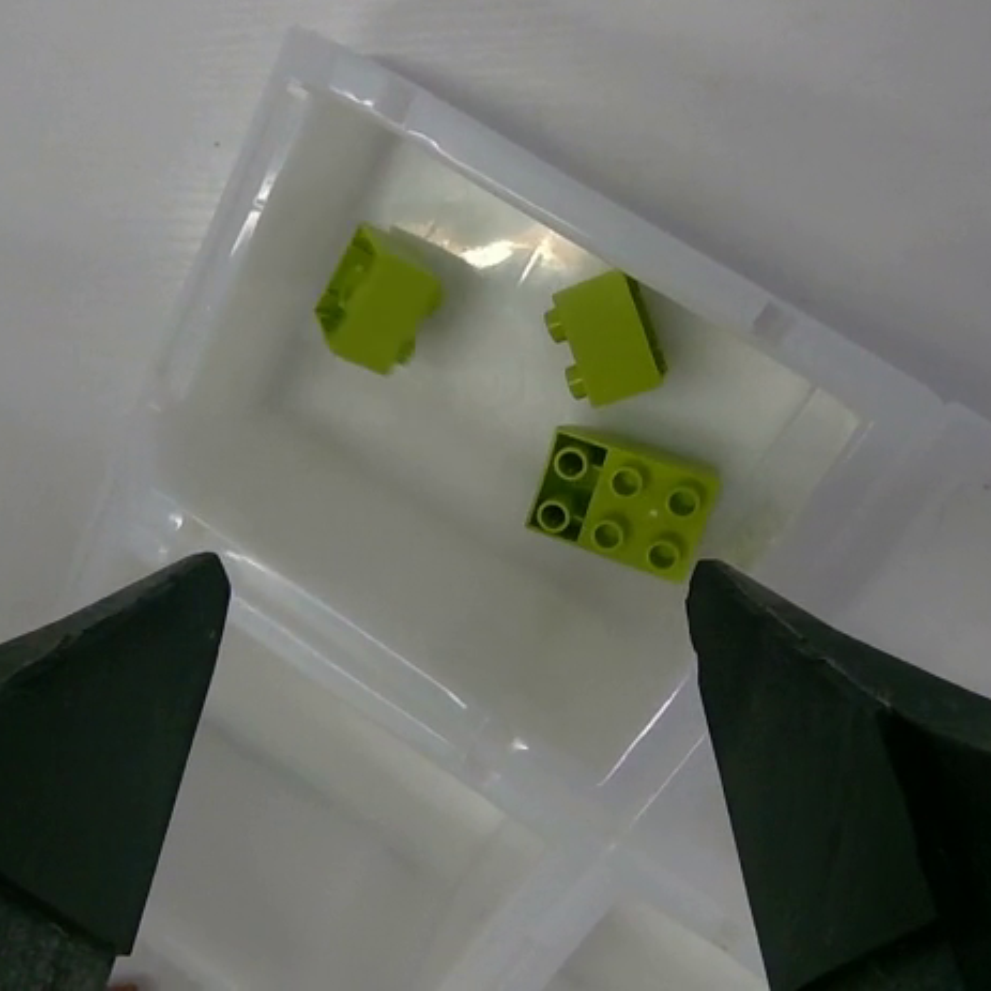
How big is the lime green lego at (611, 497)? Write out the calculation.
True size: about 4.5 cm
Edges: (544, 476), (703, 527)
Apparent size = sqrt((703 - 544)^2 + (527 - 476)^2) = 167 px
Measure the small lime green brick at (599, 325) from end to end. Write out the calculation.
True size: about 3.0 cm
Edges: (584, 283), (625, 396)
Apparent size = sqrt((625 - 584)^2 + (396 - 283)^2) = 120 px
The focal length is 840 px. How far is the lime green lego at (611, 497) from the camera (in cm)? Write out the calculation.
Distance = focal length * true size / apparent size = 840 * 4.5 / 167 = 22.6 cm
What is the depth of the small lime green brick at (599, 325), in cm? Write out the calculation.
Distance = focal length * true size / apparent size = 840 * 3.0 / 120 = 21.0 cm
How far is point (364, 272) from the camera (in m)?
0.223
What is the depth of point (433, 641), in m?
0.263
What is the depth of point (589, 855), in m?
0.194
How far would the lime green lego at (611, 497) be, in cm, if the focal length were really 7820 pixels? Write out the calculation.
Distance = focal length * true size / apparent size = 7820 * 4.5 / 167 = 210.7 cm
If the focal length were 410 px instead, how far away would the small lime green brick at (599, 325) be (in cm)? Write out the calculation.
Distance = focal length * true size / apparent size = 410 * 3.0 / 120 = 10.2 cm
